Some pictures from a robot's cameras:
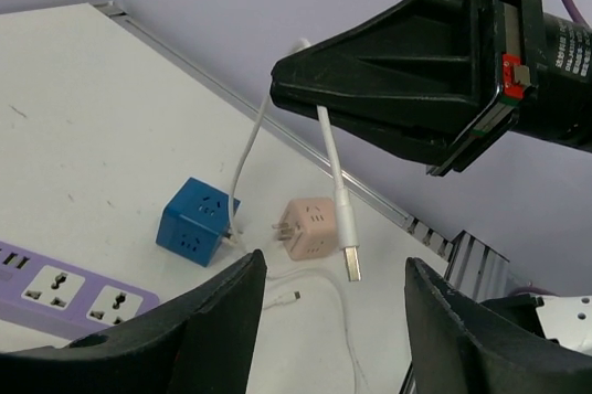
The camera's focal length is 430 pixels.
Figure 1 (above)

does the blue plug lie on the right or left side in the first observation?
left
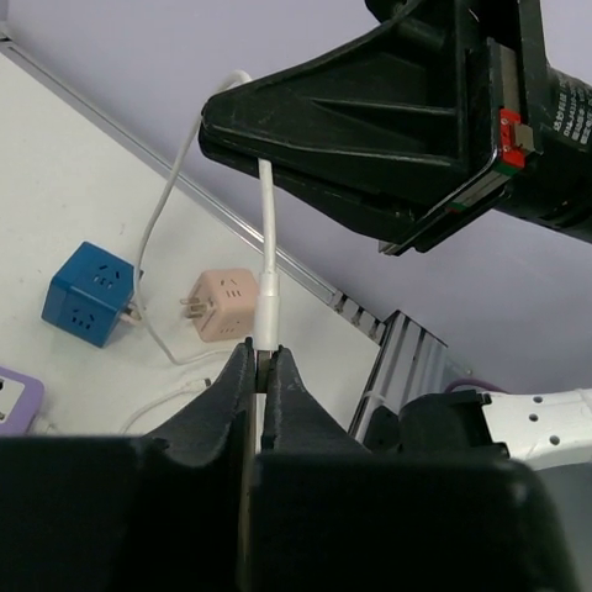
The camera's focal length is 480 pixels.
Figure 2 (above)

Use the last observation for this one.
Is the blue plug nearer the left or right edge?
left
